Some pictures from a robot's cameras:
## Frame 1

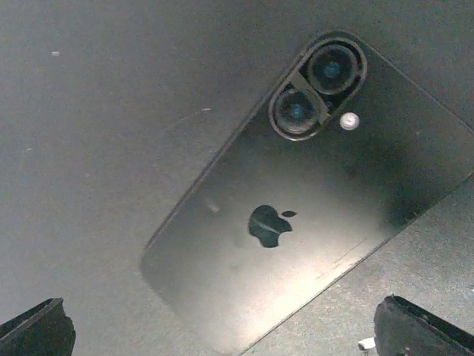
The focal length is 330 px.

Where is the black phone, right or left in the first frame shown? Right
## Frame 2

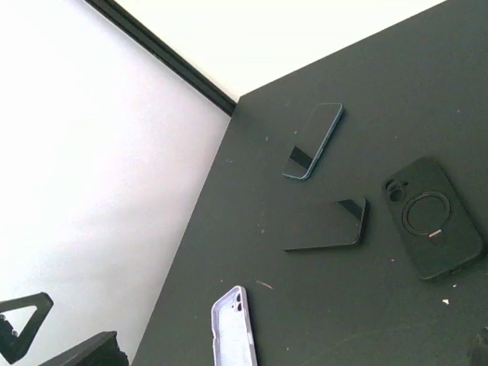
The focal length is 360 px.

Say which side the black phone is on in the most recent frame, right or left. Right
